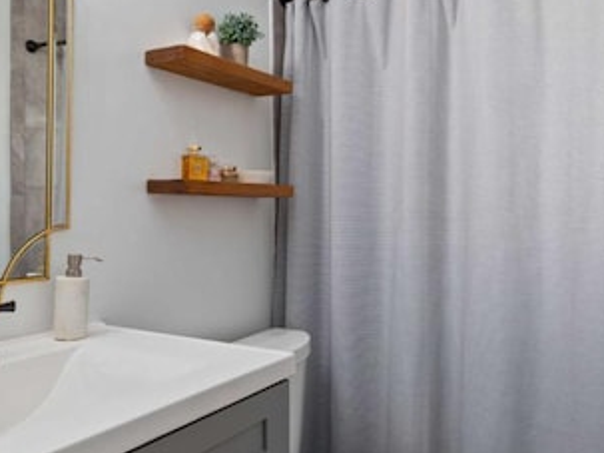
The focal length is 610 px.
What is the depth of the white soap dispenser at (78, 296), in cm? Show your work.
Opposite edges: (81, 253), (65, 341)
Physical size: about 19.2 cm
Size in the image = sqrt((81 - 65)^2 + (341 - 253)^2) = 89 px
Distance from the camera = focal length * physical size / size in the image = 610 * 19.2 / 89 = 131.6 cm
